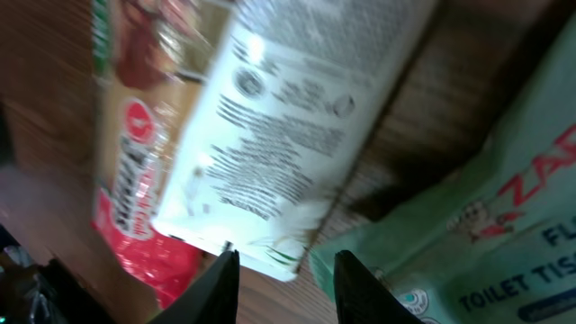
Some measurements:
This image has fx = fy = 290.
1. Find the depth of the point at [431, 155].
4 in
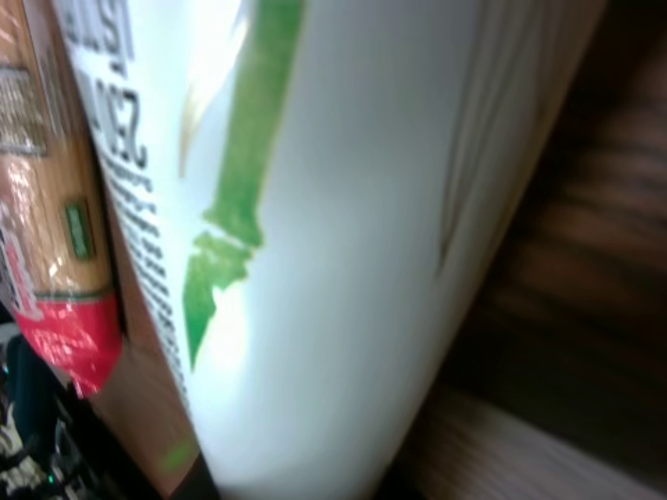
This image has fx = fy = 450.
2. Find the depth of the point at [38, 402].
61 in
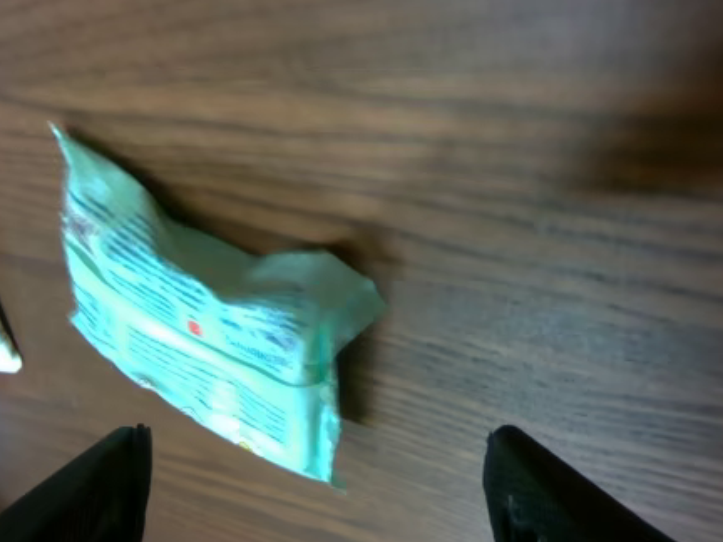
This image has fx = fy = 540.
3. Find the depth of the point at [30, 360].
11 in
